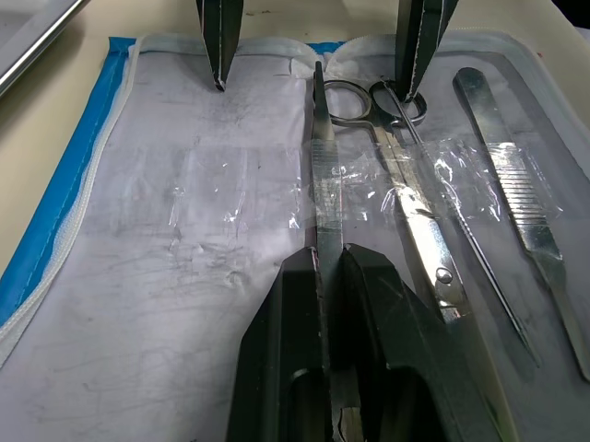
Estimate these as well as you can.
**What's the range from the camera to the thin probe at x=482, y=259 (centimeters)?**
10.4cm

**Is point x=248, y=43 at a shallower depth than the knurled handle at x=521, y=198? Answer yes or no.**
no

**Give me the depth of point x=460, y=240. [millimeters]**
105mm

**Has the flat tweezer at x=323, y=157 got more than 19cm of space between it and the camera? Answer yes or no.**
no

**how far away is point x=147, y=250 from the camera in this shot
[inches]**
4.2in

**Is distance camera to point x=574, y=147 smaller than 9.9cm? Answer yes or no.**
no

